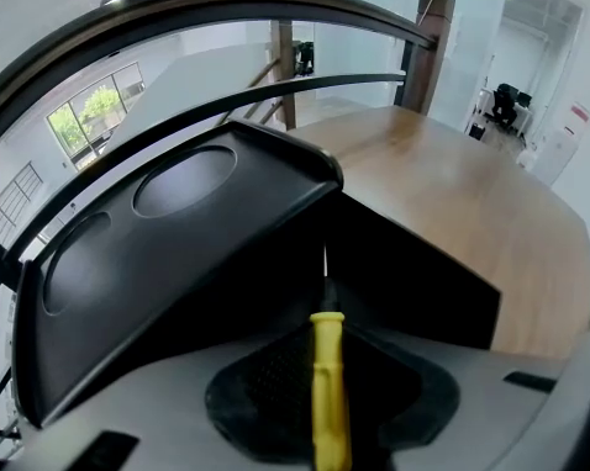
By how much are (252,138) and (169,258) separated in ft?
0.355

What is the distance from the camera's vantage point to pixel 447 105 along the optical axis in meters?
1.676

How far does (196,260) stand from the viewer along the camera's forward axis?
8.2 cm

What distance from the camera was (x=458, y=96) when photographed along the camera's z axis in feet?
4.868

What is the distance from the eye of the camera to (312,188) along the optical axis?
0.320 feet

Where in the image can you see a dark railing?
[241,10]

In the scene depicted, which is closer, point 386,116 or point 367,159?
point 367,159

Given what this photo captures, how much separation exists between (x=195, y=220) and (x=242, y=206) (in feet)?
0.089

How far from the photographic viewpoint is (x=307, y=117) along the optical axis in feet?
7.992

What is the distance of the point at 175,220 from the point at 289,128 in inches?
85.76

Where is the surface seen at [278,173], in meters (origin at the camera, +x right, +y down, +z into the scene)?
(-0.011, -0.037, 0.109)

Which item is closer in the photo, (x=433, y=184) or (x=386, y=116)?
(x=433, y=184)

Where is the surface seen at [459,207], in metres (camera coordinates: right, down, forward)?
(0.199, -0.034, 0.173)

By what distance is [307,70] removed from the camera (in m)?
3.065

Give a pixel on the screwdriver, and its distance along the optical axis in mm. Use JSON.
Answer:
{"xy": [327, 393], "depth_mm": 84}

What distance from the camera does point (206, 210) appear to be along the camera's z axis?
100 millimetres

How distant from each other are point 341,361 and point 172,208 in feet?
0.437

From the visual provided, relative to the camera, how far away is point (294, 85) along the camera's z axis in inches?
15.10
